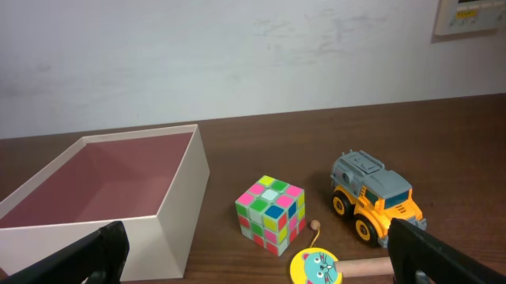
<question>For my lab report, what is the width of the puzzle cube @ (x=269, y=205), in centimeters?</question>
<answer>Roughly 8.0 centimeters</answer>
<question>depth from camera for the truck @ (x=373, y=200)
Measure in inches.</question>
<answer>Roughly 10.3 inches</answer>
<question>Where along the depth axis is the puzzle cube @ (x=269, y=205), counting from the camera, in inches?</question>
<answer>Roughly 10.6 inches</answer>
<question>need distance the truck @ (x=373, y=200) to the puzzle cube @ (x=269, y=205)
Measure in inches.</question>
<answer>Roughly 4.2 inches</answer>
